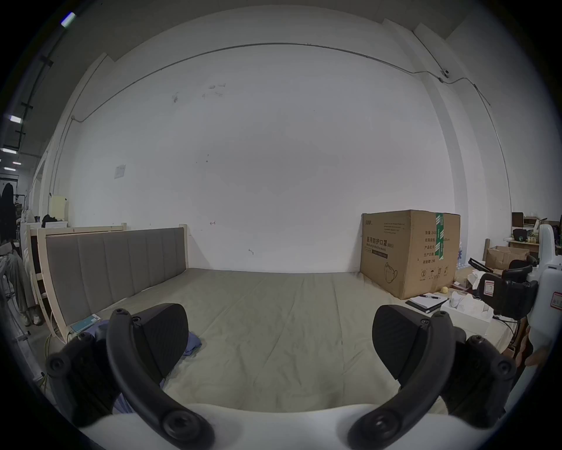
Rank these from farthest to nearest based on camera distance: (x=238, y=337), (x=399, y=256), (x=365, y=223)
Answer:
1. (x=365, y=223)
2. (x=399, y=256)
3. (x=238, y=337)

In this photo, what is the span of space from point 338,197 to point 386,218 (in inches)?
18.04

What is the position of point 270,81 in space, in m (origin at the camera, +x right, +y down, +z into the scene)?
(-0.115, -1.483, 1.281)

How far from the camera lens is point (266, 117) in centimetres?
128.8

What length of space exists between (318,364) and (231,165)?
1.406 meters

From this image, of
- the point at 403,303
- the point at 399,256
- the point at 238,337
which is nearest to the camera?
the point at 238,337

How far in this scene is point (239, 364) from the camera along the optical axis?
35.2 cm

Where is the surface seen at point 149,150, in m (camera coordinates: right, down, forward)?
(-1.392, -0.792, 1.278)

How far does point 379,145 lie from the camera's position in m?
1.291

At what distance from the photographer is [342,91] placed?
4.208 ft

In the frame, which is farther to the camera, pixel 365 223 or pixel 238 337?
pixel 365 223

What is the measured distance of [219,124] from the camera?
128.6 cm

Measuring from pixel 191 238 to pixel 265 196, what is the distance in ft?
2.417

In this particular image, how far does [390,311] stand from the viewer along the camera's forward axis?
67 millimetres

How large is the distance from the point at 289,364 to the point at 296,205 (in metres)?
1.095

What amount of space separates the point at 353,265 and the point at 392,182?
85.1 cm

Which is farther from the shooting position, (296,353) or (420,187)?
(420,187)

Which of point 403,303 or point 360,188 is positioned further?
point 360,188

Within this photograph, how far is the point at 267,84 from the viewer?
50.43 inches

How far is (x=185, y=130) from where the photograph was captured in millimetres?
1282

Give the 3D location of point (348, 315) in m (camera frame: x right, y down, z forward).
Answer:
(0.291, 0.394, 0.622)

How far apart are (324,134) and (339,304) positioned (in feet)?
4.317

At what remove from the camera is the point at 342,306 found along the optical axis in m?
0.716
